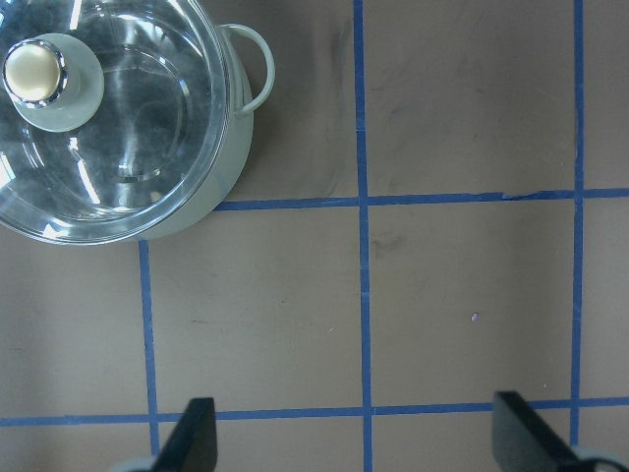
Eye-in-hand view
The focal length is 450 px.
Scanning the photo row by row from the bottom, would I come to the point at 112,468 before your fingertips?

yes

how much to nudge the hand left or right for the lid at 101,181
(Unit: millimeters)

left 204

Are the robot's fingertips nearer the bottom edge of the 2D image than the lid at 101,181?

yes

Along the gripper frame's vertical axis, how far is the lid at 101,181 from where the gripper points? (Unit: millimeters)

up 84

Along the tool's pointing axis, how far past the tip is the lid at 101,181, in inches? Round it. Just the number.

10

